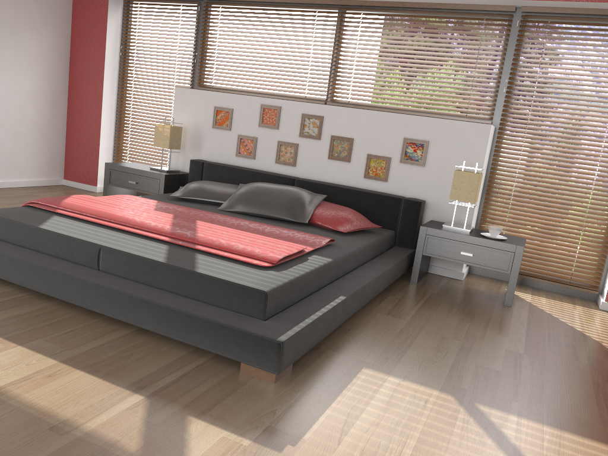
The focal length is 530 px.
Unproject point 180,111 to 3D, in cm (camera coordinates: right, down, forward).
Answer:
(-118, -111, 502)

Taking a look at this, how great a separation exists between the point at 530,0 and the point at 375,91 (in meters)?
1.33

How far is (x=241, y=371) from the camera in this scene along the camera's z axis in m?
2.13

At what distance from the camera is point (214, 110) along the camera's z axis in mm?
4850

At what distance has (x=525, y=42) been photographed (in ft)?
13.2

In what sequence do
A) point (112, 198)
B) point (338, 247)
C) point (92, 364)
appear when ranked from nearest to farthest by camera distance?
point (92, 364)
point (338, 247)
point (112, 198)

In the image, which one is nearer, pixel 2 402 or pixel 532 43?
pixel 2 402

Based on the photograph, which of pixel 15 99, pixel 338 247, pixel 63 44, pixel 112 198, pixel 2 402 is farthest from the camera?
pixel 63 44

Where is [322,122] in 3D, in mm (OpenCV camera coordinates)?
(157, -887, 4432)

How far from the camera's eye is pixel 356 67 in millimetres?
4561

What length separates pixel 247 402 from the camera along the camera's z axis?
191 cm

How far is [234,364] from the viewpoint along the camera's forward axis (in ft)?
7.17

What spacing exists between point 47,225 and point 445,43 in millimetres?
3275

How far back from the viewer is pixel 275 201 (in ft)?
12.5

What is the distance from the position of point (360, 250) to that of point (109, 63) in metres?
3.75

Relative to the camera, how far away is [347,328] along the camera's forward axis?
2.76 m

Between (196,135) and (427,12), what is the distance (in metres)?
2.31

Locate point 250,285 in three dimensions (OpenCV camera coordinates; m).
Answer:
(-0.23, 0.24, 2.25)

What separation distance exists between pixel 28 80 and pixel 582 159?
5.10m

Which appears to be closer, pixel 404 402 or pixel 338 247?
pixel 404 402

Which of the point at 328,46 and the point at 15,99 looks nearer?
the point at 328,46

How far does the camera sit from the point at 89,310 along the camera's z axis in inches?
99.9

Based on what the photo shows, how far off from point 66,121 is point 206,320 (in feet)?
14.8
